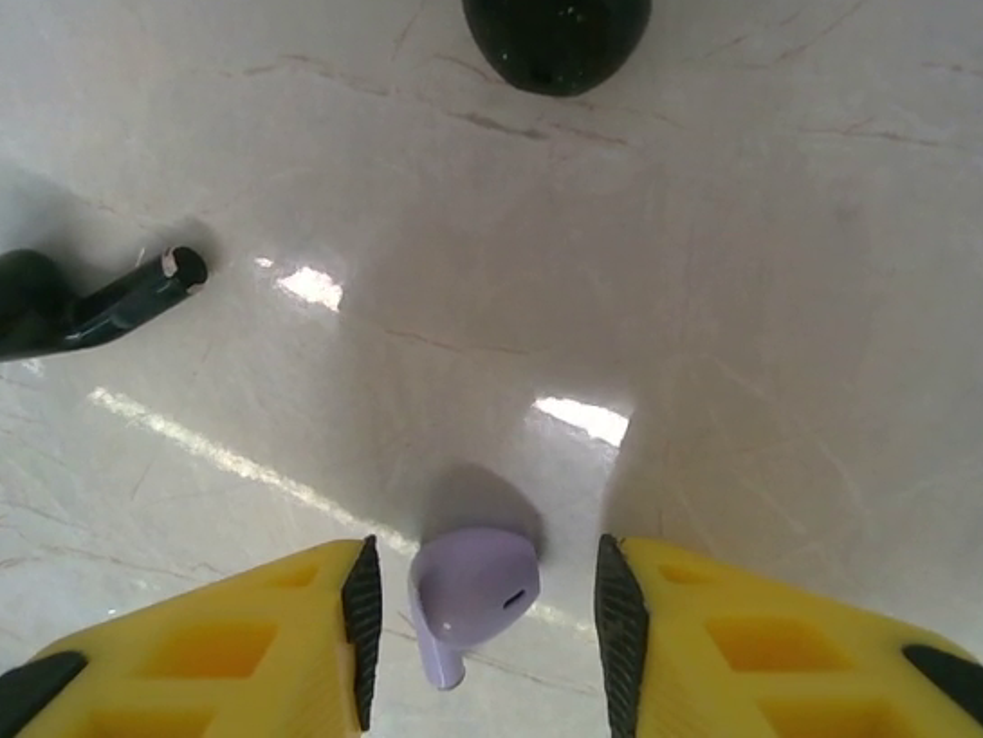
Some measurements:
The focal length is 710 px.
Would a gripper nudging the black earbud seen at (11, 309) straight to the image's vertical midline push it right or left?
right
Suppose a camera move to centre the black earbud seen at (11, 309) is too small. Which side of centre will the black earbud seen at (11, 309) still be on, right or left?
left
